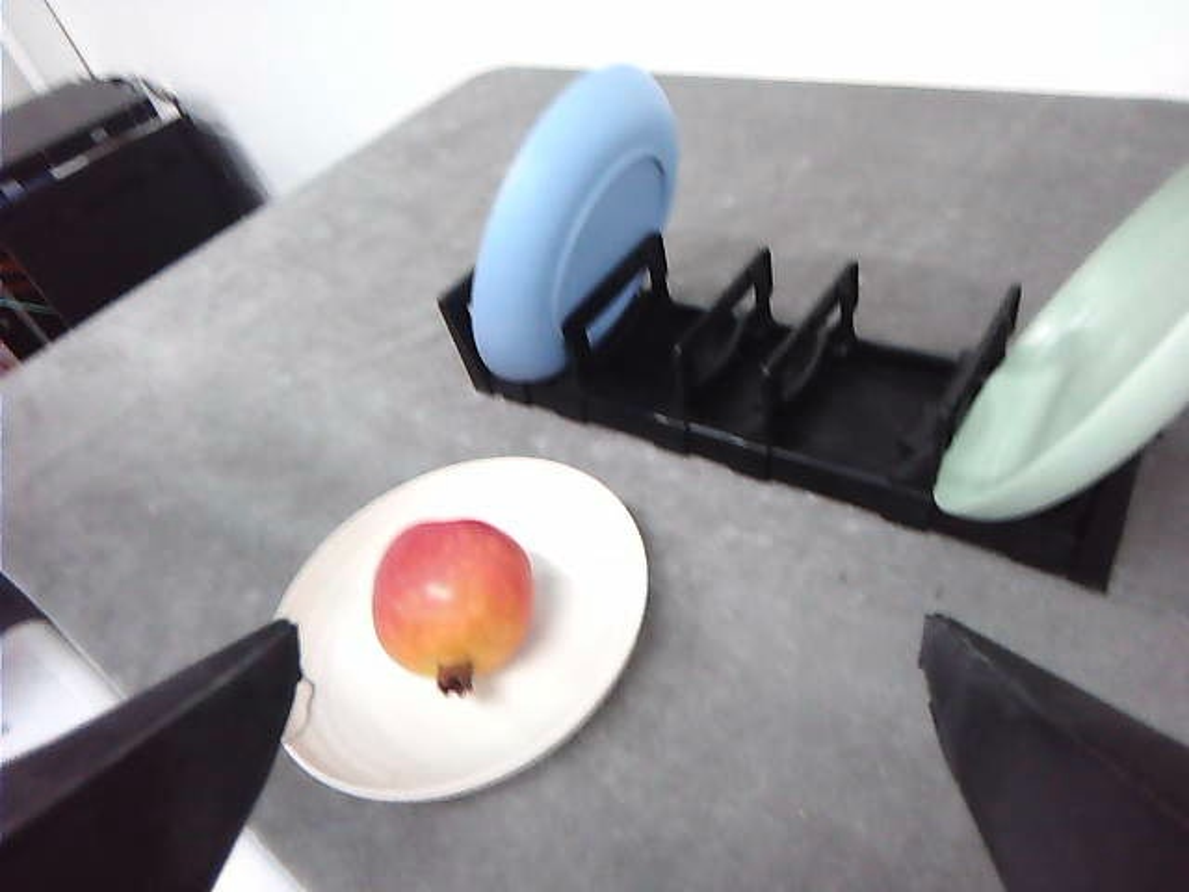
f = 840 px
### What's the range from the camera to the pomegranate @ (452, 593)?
37.9cm

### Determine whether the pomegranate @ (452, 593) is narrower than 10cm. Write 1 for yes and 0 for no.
1

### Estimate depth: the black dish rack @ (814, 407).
49.6cm

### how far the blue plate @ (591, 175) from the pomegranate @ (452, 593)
23.0cm

